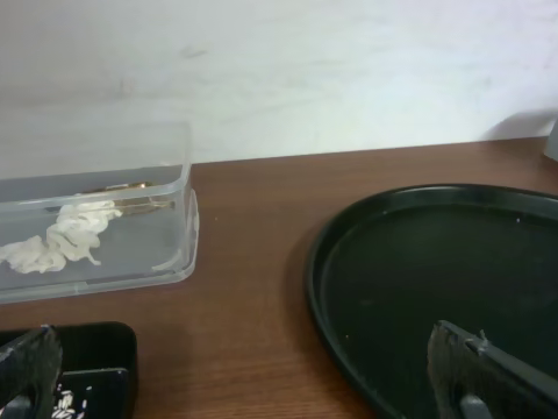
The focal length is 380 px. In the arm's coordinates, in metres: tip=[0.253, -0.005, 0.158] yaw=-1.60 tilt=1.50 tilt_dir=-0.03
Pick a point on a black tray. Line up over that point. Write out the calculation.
Black tray: pixel (491, 257)
Spot straight below the gripper: below the image
Error right in the image ≈ 0.236 m
Error up in the image ≈ 0.237 m
Image right, in the arm's axes = (cos(yaw), sin(yaw)) = (cos(-1.60), sin(-1.60)) = (-0.029, -1.000)
Image up, in the arm's axes = (-sin(yaw), cos(yaw)) = (1.000, -0.029)
Move = error right × image right + error up × image up = 0.236 × (-0.029, -1.000) + 0.237 × (1.000, -0.029) = (0.230, -0.243) m
New position = tip + move = (0.253, -0.005) + (0.230, -0.243) = (0.483, -0.248) m
Length of the move = √(0.230² + (-0.243)²) = 0.335 m
Lined up before moving (within 0.02 m)? 0.335 ≥ 0.02, so no
